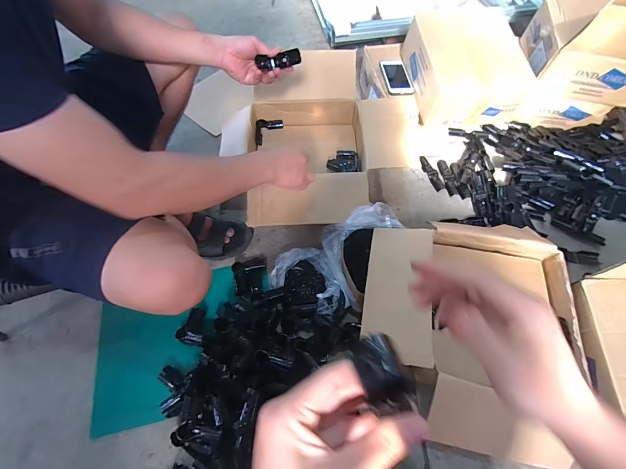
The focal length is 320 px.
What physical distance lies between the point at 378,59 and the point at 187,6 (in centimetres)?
94.6

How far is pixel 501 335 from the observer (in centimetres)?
22.8

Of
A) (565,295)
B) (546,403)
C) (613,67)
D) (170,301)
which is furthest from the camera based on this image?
(613,67)

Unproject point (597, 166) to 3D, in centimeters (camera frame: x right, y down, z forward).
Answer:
(79.1, -19.1, 90.1)

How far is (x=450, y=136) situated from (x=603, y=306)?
0.65m

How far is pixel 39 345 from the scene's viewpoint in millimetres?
754

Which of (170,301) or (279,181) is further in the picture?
(279,181)

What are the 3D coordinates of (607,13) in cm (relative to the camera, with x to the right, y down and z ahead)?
(69.2, -51.9, 76.0)

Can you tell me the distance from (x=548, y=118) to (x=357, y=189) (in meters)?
0.72

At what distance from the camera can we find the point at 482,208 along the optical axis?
2.992ft

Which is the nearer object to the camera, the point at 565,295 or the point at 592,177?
the point at 565,295

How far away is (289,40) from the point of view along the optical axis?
1.34 metres

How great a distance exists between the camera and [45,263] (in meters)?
0.51

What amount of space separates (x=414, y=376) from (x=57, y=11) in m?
0.96

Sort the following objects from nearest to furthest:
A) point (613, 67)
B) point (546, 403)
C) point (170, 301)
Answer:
point (546, 403)
point (170, 301)
point (613, 67)

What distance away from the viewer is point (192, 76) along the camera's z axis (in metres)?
0.79

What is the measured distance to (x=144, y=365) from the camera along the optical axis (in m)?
0.73

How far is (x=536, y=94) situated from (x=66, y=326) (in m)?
1.43

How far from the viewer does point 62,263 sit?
1.602 feet

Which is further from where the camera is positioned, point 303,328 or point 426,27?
point 426,27

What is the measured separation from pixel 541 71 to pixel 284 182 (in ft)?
2.78

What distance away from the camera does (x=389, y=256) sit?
28.76 inches

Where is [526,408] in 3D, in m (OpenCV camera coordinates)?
(0.142, 0.116, 0.215)
